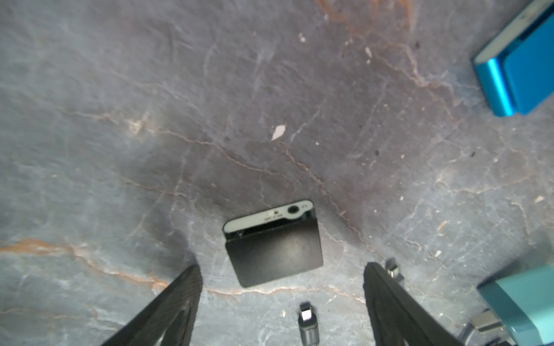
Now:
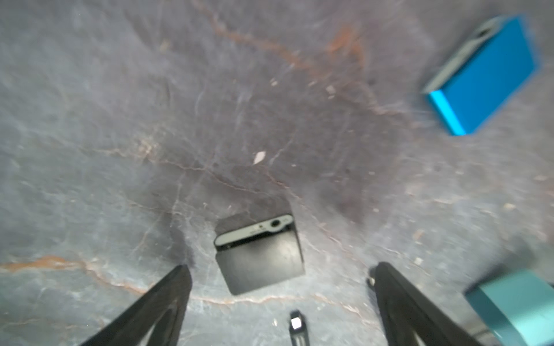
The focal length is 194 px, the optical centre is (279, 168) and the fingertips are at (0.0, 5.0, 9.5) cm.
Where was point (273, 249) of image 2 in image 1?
[290, 239]
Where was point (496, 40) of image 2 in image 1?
out of view
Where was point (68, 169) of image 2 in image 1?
[46, 136]
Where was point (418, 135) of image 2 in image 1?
[460, 115]
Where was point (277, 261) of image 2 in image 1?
[294, 252]
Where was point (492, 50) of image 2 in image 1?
out of view
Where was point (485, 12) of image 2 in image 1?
out of view
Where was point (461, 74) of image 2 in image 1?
[529, 38]
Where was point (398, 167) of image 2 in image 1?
[432, 151]
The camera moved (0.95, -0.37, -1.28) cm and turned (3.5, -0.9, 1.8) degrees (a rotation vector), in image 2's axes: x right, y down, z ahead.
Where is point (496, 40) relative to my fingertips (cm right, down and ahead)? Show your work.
Same point in image 1: out of view, so can't triangulate
Depth by eye ≈ 7.9 cm
Right of the camera ≈ 8.9 cm
Down from the camera ≈ -4.9 cm
From the fingertips = (right, down, depth) - fingertips = (8.9, -4.9, 7.9) - (0.0, 5.0, 9.5) = (8.9, -9.9, -1.6) cm
Is that point where the fingertips would close? no
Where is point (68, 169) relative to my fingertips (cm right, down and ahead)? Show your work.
Same point in image 1: (46, 136)
Lens distortion: small
With the camera's turn undone = (46, 136) rotated by (-3.5, 0.9, -1.8) degrees = (54, 156)
Shift in x = 54 - 68 = -14 px
Pixels from centre = 54 - 279 = -225 px
Depth = (focal length · move right - pixels from centre · move ahead) / shift = (194 · 0.95 - (-225) · (-1.28)) / (-14) = (184.3 - 288) / (-14) = -103.7 / (-14) = 7.4 cm
Right of the camera = (x - centre x) · depth / focal length = (68 - 279) · 7.4 / 194 = -8.0 cm
Down from the camera = (y - centre y) · depth / focal length = (169 - 168) · 7.4 / 194 = 0.0 cm
From the fingertips = (right, down, depth) - fingertips = (-8.0, 0.0, 7.4) - (0.0, 5.0, 9.5) = (-8.0, -5.0, -2.1) cm
Is that point where the fingertips would close? no
